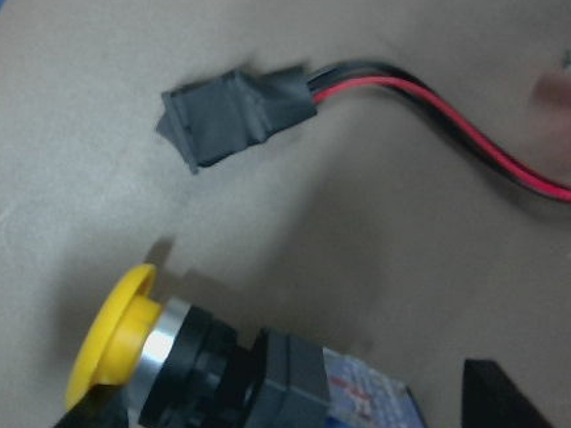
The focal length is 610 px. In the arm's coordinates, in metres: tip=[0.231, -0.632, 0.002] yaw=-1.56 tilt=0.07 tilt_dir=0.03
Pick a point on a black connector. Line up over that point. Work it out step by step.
Black connector: pixel (230, 113)
Where the gripper would land: (285, 380)
Gap right in the picture ~ -0.013 m
Gap up in the picture ~ 0.070 m
Picture right, in the arm's axes = (cos(yaw), sin(yaw)) = (cos(-1.56), sin(-1.56)) = (0.011, -1.000)
Picture up, in the arm's axes = (-sin(yaw), cos(yaw)) = (1.000, 0.011)
Move = gap right * picture right + gap up * picture up = -0.013 * (0.011, -1.000) + 0.070 * (1.000, 0.011) = (0.070, 0.014) m
Target = tip + move = (0.231, -0.632) + (0.070, 0.014) = (0.301, -0.618) m
Distance to move = sqrt(0.070**2 + 0.014**2) = 0.071 m
Lined up before moving (within 0.02 m)? 0.071 >= 0.02, so no
